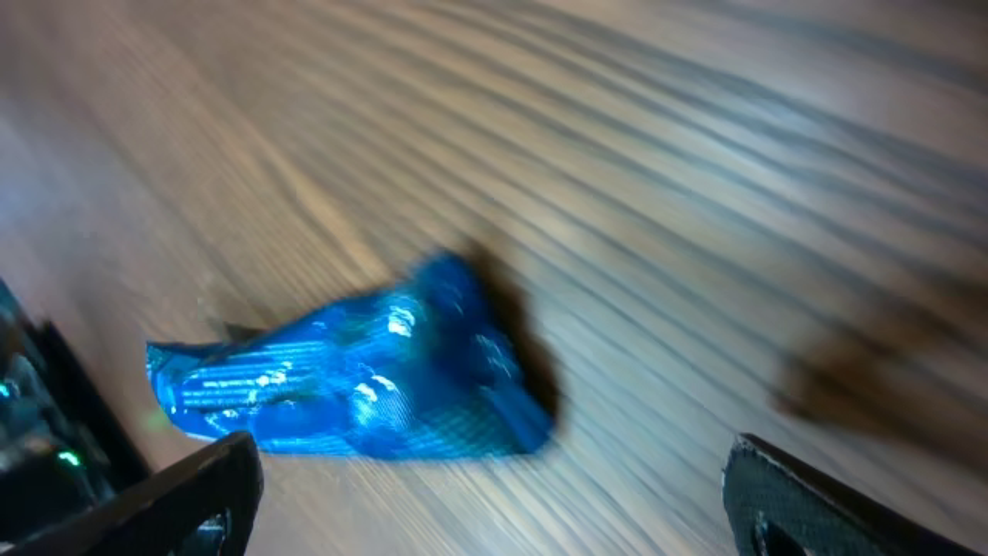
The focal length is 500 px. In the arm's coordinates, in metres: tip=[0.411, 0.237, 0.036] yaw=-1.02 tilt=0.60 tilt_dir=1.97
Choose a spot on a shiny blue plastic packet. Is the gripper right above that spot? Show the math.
Shiny blue plastic packet: at (382, 380)
Spot straight below the gripper: (581, 368)
Gap right in the image ≈ -0.041 m
Gap up in the image ≈ -0.004 m
Image right, in the arm's axes = (cos(yaw), sin(yaw)) = (cos(-1.02), sin(-1.02)) = (0.523, -0.852)
Image up, in the arm's axes = (-sin(yaw), cos(yaw)) = (0.852, 0.523)
Move = gap right × image right + gap up × image up = -0.041 × (0.523, -0.852) + (-0.004) × (0.852, 0.523) = (-0.025, 0.033) m
Goal = tip + move = (0.411, 0.237) + (-0.025, 0.033) = (0.386, 0.270) m
Distance to move = √((-0.025)² + 0.033²) = 0.041 m
Lined up (within 0.02 m)? 0.041 ≥ 0.02, so no
